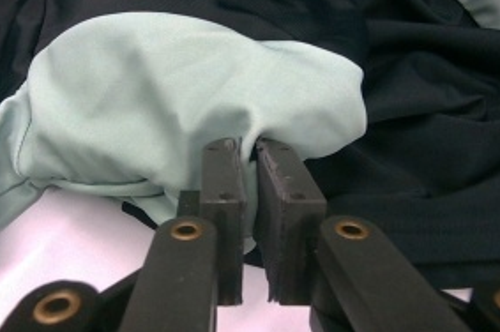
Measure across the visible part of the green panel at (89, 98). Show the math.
Physical size ≈ 6.3 cm
Edge pixels: (69, 30), (118, 198)
Size in the image = √((118 - 69)² + (198 - 30)²) = 175 px
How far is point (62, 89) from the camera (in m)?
0.141
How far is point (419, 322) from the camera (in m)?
0.050
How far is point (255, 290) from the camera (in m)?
0.161
